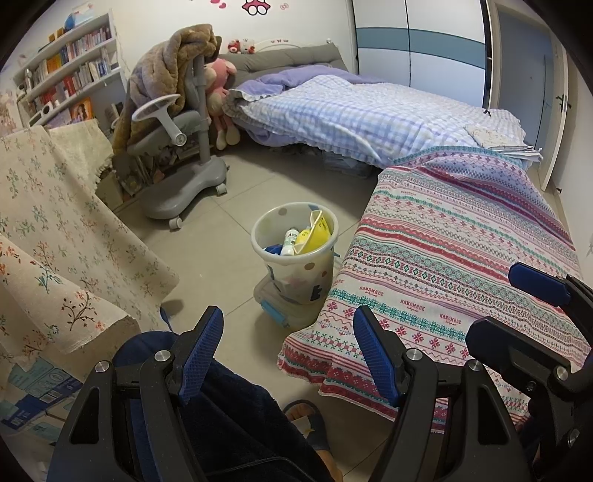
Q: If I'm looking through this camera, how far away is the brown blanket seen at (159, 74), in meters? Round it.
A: 0.60 meters
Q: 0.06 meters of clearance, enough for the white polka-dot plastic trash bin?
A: no
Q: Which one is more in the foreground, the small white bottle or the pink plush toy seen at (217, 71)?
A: the small white bottle
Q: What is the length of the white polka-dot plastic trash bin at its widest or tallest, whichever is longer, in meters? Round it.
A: 0.23 meters
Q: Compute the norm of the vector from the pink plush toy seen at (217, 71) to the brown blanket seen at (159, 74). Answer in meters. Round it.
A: 0.65 meters
